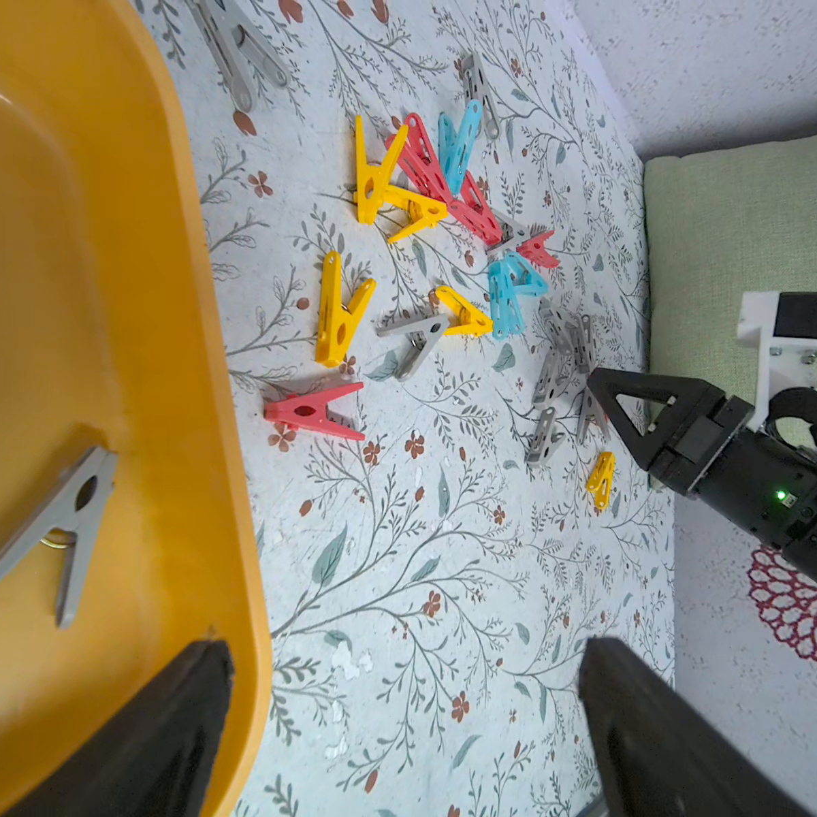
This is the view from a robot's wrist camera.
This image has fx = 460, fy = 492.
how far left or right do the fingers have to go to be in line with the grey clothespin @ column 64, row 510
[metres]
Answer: Best guess: 0.11m to the left.
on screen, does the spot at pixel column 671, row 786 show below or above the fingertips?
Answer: The spot at pixel column 671, row 786 appears below the fingertips in the picture.
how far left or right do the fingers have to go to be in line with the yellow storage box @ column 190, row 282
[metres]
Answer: Best guess: 0.07m to the left.
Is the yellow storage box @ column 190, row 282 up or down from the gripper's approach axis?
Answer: You'd move up.
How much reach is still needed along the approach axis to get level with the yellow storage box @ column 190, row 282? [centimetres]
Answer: 8cm in the pointing direction.
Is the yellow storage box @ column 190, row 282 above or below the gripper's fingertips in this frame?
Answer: The yellow storage box @ column 190, row 282 appears above the gripper's fingertips in the frame.
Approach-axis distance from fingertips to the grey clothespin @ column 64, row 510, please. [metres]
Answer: Approximately 0.06m.
